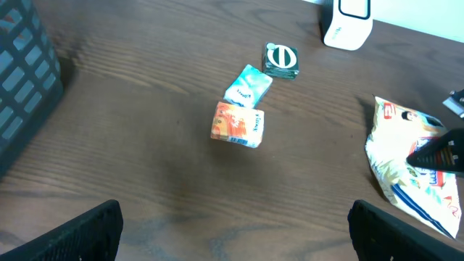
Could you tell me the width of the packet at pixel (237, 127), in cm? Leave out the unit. 7.5
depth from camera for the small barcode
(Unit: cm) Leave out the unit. 34.7
